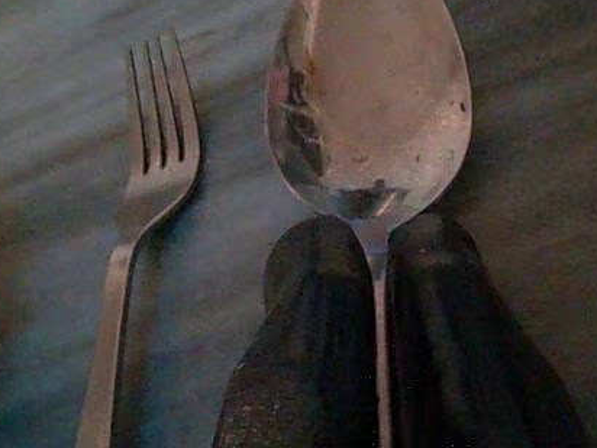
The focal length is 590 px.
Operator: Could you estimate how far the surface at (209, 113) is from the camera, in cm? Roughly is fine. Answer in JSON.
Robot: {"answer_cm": 14}
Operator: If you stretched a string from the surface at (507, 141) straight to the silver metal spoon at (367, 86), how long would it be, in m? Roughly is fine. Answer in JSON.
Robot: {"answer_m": 0.03}
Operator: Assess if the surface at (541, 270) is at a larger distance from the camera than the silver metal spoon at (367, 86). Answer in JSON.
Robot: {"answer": false}
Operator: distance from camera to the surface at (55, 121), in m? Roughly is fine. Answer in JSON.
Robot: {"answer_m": 0.17}
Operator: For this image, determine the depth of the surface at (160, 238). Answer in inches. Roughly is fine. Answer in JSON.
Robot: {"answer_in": 5}
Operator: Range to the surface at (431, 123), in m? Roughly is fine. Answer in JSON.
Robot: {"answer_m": 0.11}
